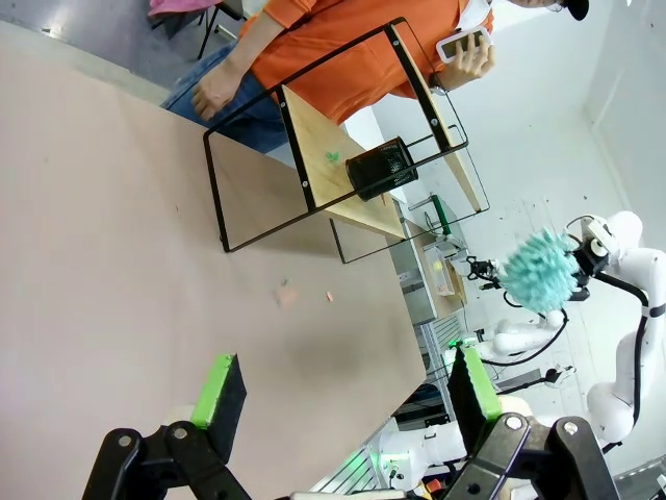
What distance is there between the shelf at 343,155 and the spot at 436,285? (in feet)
I'd say 5.3 ft.
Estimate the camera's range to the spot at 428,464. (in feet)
Close to 3.1 ft.
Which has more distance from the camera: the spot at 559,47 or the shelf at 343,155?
It would be the spot at 559,47.
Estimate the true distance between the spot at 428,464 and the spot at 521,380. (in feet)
That's roughly 5.7 ft.
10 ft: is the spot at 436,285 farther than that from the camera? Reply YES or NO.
NO
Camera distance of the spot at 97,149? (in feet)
Estimated at 1.2 ft.
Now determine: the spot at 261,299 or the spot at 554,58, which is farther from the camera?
It would be the spot at 554,58.
